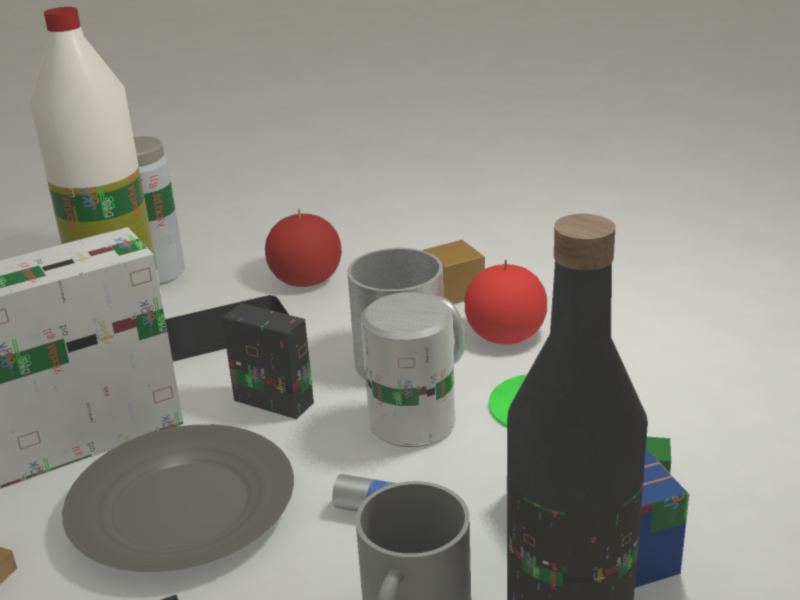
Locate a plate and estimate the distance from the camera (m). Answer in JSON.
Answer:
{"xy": [178, 498], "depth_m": 0.813}

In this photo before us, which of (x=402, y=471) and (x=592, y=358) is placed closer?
(x=592, y=358)

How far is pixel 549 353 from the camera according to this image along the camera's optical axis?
1.787ft

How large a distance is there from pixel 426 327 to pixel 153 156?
416 millimetres

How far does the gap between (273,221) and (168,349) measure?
432mm

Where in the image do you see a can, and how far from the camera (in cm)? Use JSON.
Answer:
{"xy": [409, 368], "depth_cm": 82.1}

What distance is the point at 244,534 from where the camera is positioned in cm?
75.9

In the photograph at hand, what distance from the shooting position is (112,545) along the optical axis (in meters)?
0.758

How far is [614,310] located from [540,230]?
0.202m

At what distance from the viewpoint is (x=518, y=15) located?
2.117 metres

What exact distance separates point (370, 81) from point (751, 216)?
763mm

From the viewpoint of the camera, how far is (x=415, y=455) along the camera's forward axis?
2.799 ft

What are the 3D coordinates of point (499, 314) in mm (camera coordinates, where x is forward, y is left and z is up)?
(956, -91, -13)

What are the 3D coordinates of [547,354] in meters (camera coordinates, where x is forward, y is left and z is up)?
(0.546, -0.077, -0.029)

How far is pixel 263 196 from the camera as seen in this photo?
4.424 feet

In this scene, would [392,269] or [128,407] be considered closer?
[128,407]

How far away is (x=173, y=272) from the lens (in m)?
1.139

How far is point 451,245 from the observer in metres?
1.087

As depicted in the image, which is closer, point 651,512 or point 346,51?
point 651,512
